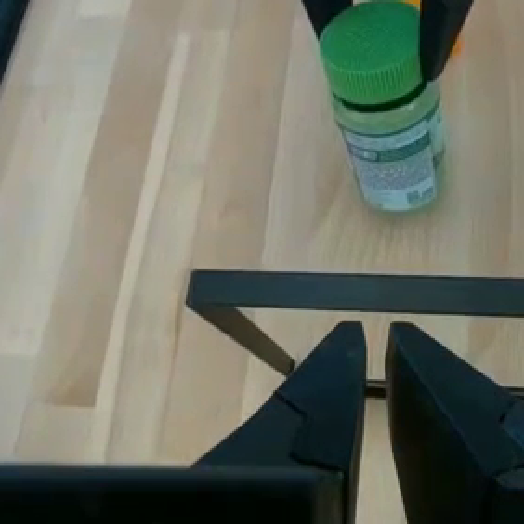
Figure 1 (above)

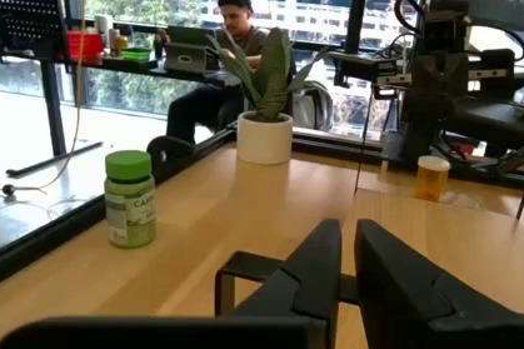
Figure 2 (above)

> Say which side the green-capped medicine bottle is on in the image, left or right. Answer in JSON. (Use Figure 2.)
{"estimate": "left"}
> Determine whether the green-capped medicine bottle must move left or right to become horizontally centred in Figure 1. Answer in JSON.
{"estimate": "left"}
